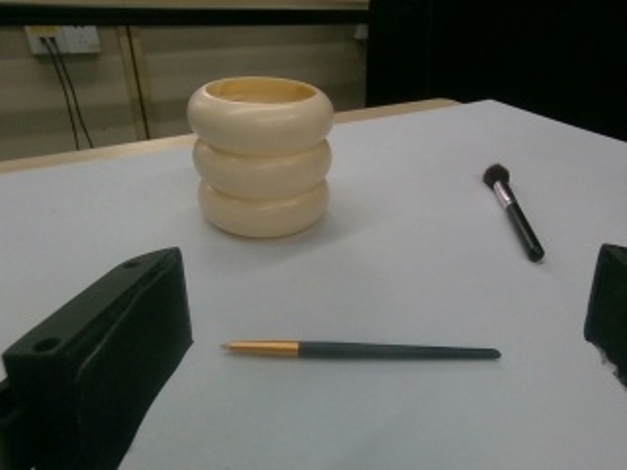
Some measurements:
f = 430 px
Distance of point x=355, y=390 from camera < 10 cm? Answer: nope
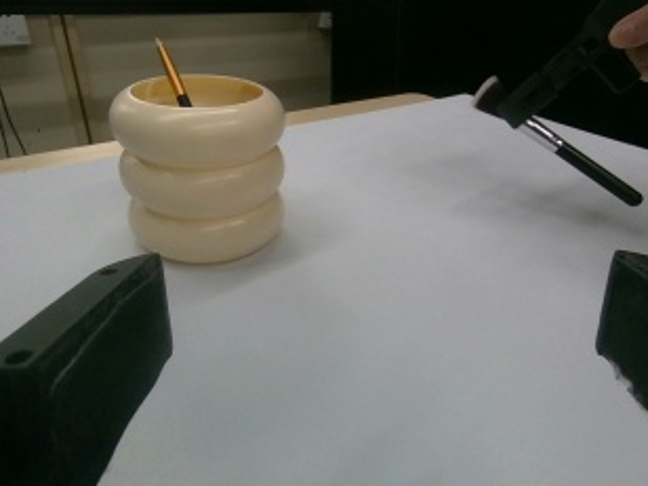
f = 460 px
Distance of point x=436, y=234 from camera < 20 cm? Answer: nope
